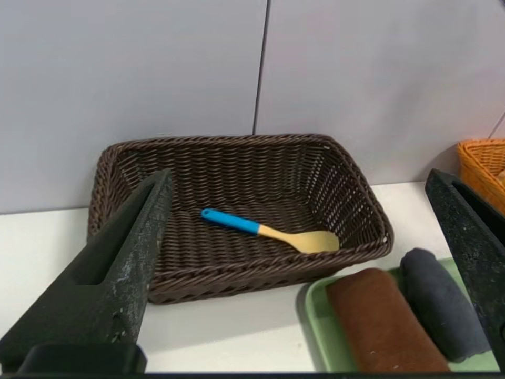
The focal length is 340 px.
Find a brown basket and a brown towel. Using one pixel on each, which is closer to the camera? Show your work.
Brown basket: at (285, 180), depth: about 48.8 cm
Brown towel: at (391, 343), depth: about 30.9 cm
Comparison: 30.9 < 48.8
Answer: brown towel
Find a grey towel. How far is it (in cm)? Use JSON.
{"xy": [442, 308], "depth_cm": 35.7}
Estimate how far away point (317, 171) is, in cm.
47.8
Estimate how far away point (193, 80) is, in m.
0.375
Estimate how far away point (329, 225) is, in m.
0.454
